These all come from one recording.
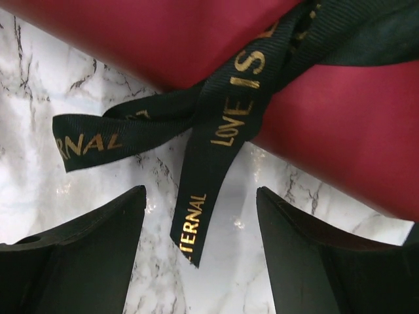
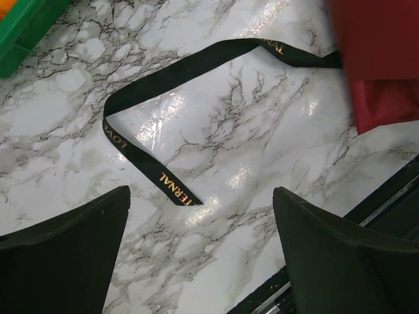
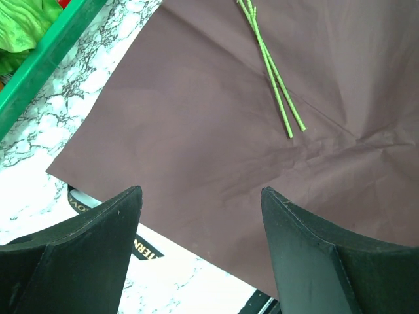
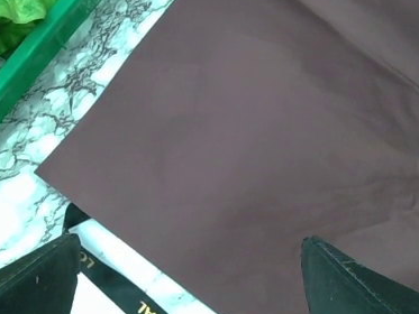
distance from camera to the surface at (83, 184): 39 centimetres
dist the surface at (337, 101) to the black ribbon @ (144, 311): 26 centimetres
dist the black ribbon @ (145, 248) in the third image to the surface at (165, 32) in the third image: 30 centimetres
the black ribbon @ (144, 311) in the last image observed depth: 38 centimetres
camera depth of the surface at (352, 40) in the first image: 8 centimetres
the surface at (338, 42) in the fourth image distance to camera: 41 centimetres
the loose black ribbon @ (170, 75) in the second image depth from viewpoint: 29 centimetres
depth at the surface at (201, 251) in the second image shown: 33 centimetres
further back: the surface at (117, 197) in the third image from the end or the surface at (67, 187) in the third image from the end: The surface at (67, 187) in the third image from the end
